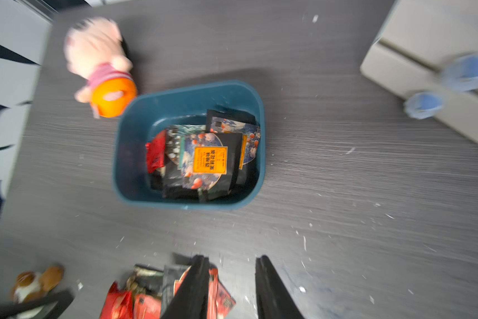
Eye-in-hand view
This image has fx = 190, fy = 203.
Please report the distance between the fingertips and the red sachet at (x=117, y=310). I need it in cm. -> Distance from the fingertips to the red sachet at (x=117, y=310): 32.8 centimetres.
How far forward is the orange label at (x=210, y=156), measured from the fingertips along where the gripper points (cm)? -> The approach depth from the fingertips to the orange label at (x=210, y=156) is about 18.2 centimetres.
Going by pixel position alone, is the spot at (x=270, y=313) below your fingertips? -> Yes.
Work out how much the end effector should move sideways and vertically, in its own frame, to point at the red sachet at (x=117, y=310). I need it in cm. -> In the gripper frame, pointing the fingers straight at the red sachet at (x=117, y=310) calls for a shift of 19.1 centimetres left and 24.7 centimetres down.
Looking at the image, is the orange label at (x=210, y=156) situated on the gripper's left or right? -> The side of the gripper that the orange label at (x=210, y=156) is on is the left.
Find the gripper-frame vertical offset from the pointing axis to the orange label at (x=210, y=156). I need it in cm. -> The gripper's vertical error to the orange label at (x=210, y=156), expressed in its own frame, is 3.4 centimetres down.
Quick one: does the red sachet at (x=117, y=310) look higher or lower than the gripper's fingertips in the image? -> In the image, the red sachet at (x=117, y=310) appears lower than the gripper's fingertips.
